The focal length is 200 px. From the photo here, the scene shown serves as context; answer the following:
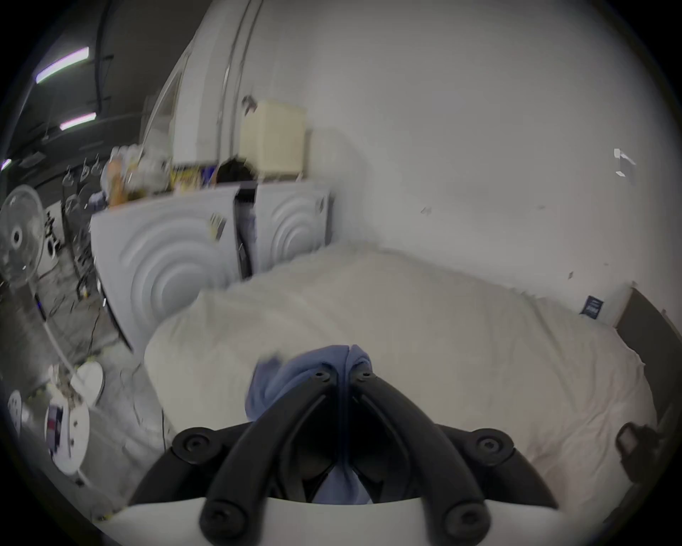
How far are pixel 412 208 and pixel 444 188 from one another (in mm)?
220

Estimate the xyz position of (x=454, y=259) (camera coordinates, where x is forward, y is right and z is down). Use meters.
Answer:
(1.046, 0.646, -0.082)

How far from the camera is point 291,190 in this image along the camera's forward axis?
0.927 metres

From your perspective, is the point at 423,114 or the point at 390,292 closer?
the point at 390,292

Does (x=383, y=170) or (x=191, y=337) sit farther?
(x=383, y=170)

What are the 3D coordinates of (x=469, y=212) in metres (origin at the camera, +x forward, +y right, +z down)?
(0.921, 0.690, -0.330)

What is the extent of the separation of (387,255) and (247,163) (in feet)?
3.197

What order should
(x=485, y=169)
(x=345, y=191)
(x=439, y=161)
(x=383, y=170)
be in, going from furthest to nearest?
(x=345, y=191)
(x=383, y=170)
(x=439, y=161)
(x=485, y=169)

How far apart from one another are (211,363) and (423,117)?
4.612 feet

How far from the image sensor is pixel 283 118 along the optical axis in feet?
3.123

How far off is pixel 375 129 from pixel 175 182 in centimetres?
110.4

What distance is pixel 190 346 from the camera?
39.2 cm

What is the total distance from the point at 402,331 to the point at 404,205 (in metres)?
0.844

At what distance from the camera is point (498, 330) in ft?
1.702

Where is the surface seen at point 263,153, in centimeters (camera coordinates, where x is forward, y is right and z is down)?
(95.8, -43.9, -67.5)

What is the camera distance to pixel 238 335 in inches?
17.94

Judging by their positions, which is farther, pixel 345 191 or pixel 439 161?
pixel 345 191

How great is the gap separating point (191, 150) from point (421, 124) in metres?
1.603

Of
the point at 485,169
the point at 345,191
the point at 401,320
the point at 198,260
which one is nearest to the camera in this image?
the point at 401,320

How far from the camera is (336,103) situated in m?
1.077

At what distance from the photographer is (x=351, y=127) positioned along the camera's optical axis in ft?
3.604

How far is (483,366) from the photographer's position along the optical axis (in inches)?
15.55

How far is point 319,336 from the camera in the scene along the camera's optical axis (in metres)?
0.485
